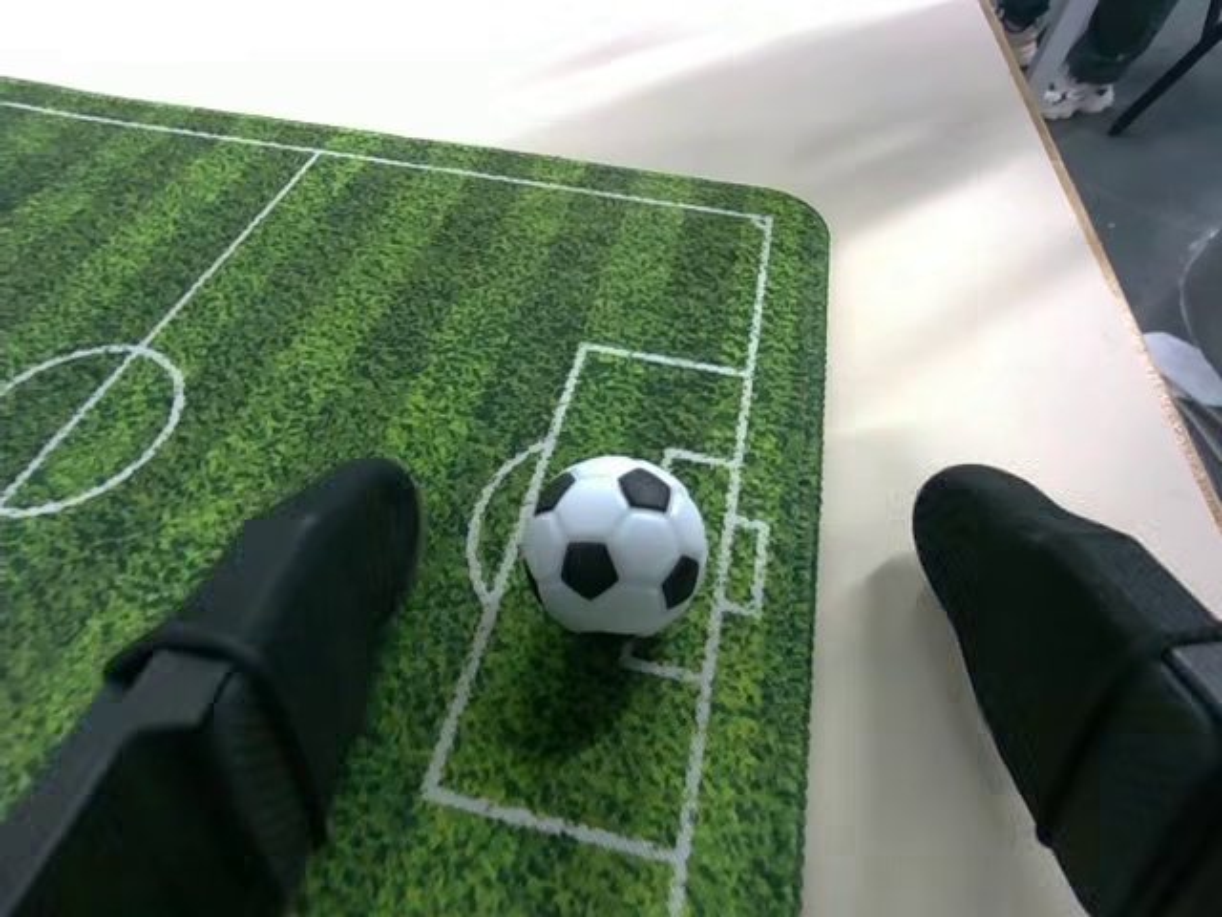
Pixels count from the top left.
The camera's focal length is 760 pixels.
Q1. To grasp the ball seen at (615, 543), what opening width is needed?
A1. 2.2 centimetres.

